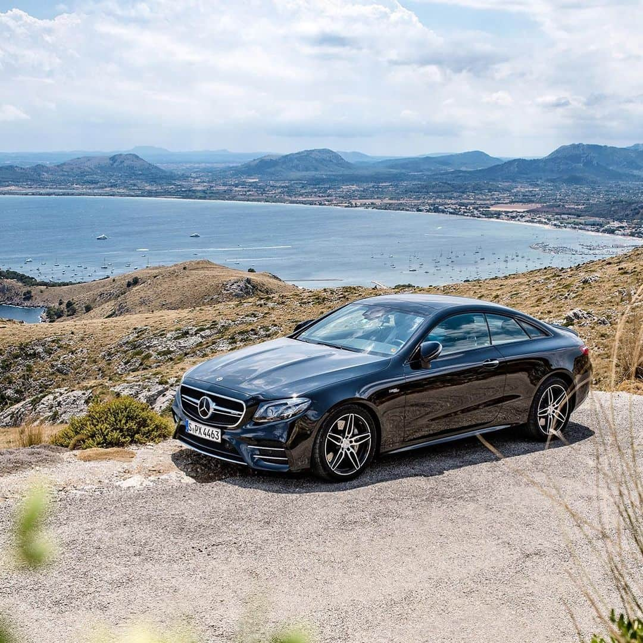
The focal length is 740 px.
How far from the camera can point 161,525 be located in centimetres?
572

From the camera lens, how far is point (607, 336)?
16531 mm

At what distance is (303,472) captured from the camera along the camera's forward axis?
6.90 m

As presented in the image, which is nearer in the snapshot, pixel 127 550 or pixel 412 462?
pixel 127 550

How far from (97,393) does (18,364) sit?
745 inches

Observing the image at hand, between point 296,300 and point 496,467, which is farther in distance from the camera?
point 296,300

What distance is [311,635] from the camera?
4.22 metres

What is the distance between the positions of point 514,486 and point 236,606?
329 centimetres

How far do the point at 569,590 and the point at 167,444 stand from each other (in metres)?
4.72

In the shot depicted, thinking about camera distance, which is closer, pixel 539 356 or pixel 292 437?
pixel 292 437

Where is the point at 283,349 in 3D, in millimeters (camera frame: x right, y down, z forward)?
(-399, 298, 7750)

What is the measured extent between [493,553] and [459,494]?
3.93 feet

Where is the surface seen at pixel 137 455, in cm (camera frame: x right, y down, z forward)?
(-193, 141, 773)

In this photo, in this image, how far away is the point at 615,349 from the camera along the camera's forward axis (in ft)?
9.17

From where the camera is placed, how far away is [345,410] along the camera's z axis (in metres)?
6.75

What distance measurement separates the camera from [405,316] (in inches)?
308

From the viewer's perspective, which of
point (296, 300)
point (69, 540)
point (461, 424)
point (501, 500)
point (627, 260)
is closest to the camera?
point (69, 540)

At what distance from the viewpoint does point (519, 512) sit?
20.4 feet

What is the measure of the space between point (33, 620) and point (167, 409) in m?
16.8

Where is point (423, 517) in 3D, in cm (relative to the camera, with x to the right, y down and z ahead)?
(84, 162, 609)

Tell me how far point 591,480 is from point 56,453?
5.39m

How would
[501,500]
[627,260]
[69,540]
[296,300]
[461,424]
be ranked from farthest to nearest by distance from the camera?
[296,300] → [627,260] → [461,424] → [501,500] → [69,540]

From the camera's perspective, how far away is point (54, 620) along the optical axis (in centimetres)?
427
